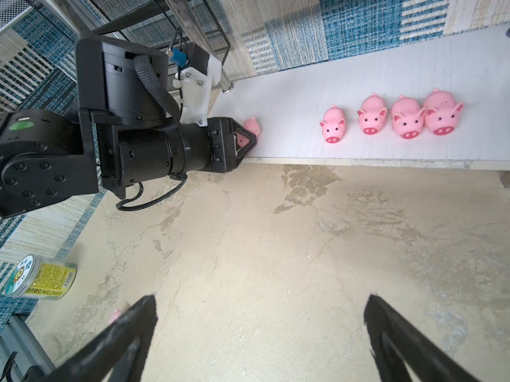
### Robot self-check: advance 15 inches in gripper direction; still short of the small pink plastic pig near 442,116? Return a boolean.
false

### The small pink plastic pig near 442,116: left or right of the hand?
It's right for the small pink plastic pig near 442,116.

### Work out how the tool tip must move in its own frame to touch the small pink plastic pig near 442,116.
The hand-frame displacement from the fingertips to the small pink plastic pig near 442,116 is 7.8 inches right, 1.9 inches up and 6.9 inches forward.

